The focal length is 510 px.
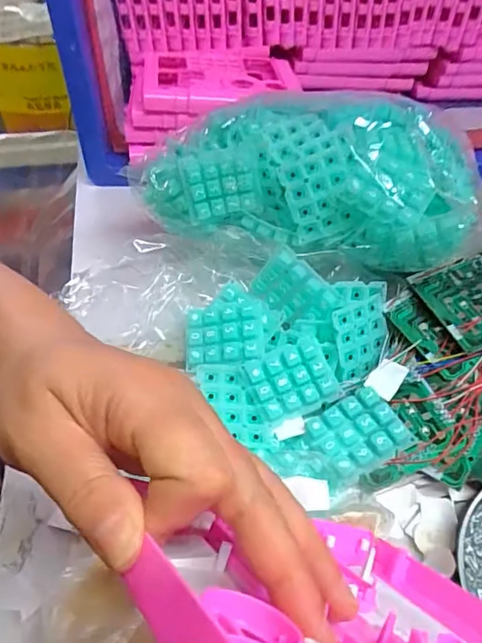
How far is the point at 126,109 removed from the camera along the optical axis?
584 mm

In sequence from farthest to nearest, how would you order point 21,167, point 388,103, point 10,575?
point 21,167 > point 388,103 > point 10,575

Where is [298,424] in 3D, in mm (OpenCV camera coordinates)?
(39, 70, 343)

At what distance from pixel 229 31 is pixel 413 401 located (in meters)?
0.453

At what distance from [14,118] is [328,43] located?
138.2 cm

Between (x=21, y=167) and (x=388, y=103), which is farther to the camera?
(x=21, y=167)

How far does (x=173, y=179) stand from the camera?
0.387 metres

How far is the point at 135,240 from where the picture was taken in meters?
0.408

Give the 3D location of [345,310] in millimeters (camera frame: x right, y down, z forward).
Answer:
(74, -8, 359)

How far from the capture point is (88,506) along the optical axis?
158mm

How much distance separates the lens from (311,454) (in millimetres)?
327

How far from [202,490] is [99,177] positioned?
0.453 metres

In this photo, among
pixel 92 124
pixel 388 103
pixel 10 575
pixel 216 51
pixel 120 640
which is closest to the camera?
pixel 120 640

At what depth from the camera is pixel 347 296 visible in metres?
0.376

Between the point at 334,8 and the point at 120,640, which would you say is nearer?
the point at 120,640

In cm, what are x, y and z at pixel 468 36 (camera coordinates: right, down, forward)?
(26.0, -32.6, 57.7)

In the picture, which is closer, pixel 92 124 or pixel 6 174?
pixel 92 124

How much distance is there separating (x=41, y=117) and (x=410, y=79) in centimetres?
134.3

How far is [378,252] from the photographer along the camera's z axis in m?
0.373

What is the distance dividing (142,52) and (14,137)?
2.052ft

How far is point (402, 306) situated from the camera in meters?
0.380

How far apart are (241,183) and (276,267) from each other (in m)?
0.071

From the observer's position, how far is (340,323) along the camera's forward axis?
356 millimetres
